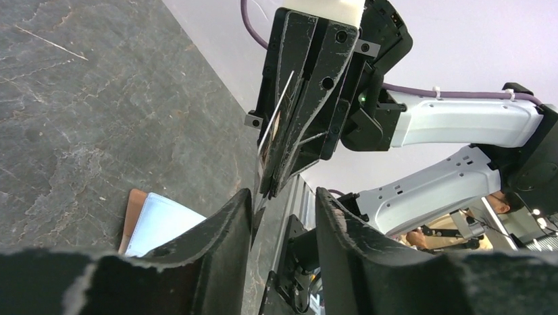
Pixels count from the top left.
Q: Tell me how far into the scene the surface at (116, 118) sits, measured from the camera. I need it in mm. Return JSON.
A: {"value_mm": 342}
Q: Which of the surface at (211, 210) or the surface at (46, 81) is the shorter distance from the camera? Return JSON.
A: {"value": "surface at (46, 81)"}
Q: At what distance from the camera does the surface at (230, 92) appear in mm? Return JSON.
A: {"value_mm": 722}
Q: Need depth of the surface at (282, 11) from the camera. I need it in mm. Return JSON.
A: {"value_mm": 203}
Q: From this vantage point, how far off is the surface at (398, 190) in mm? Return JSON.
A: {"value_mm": 435}
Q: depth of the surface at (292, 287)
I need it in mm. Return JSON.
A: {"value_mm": 446}
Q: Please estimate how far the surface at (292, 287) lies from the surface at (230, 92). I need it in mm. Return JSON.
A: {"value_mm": 477}
